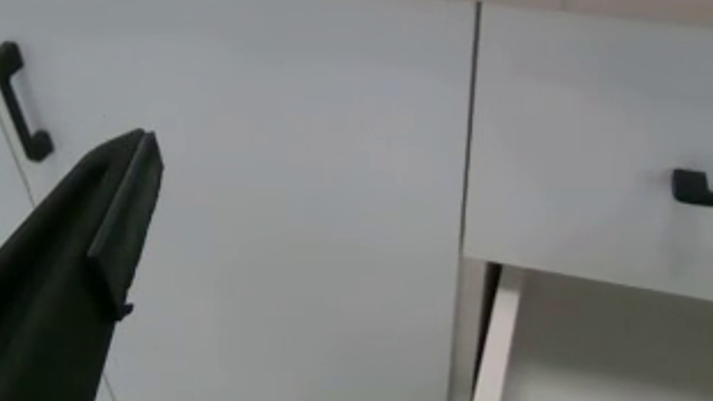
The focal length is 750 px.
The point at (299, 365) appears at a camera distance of 713 millimeters.
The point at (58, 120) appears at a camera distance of 605 millimeters.
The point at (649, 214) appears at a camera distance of 498 millimeters.
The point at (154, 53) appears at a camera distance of 535 millimeters.
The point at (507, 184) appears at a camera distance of 517 millimeters.
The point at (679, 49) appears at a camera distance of 424 millimeters.
